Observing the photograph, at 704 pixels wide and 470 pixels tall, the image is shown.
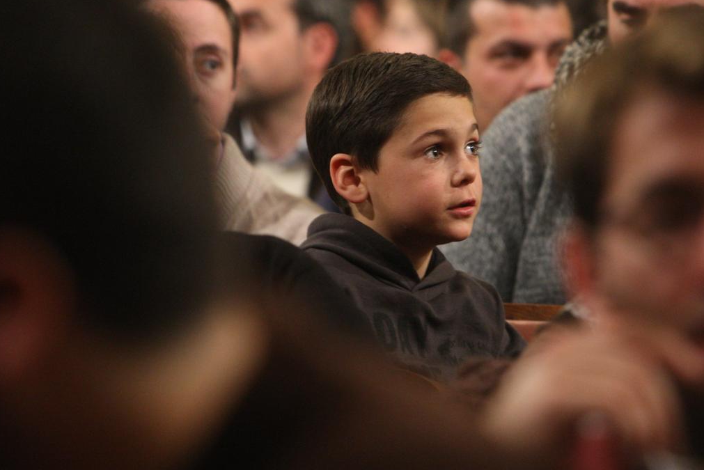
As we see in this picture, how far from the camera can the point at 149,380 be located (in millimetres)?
1437

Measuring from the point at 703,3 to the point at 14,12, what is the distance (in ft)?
13.3

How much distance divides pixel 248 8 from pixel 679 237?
24.1 ft

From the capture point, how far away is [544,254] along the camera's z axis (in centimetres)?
571

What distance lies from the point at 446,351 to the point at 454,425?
9.93ft

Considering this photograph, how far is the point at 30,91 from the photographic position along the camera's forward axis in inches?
55.7

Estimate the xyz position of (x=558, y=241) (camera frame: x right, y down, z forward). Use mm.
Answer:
(431, 13, 5628)

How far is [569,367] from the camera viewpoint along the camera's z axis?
193 centimetres

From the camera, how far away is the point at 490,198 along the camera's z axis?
5.86 m

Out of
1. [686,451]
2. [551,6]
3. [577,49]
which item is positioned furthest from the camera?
[551,6]

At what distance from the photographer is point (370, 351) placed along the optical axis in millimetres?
2119

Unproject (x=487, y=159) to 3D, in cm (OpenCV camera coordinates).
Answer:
(30, -17, 598)

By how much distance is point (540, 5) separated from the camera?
27.1 ft

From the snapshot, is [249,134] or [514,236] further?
[249,134]

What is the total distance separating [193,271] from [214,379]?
67 millimetres

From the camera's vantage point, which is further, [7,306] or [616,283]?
[616,283]

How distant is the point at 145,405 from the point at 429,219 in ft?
11.3

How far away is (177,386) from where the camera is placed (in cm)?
146

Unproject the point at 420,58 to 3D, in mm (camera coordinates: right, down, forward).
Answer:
(129, -333, 5072)

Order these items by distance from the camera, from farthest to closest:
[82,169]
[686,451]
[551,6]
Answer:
[551,6] → [686,451] → [82,169]

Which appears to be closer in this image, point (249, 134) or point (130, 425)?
point (130, 425)

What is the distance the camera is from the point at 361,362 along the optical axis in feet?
5.65

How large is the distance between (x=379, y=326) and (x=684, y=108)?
2.62m
